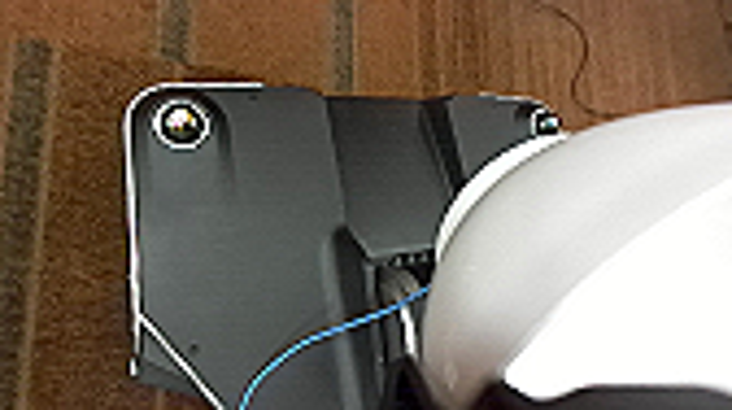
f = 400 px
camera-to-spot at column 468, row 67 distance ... 966 millimetres.
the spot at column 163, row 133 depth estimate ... 409 millimetres.
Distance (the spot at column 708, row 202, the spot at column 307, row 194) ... 388 millimetres.
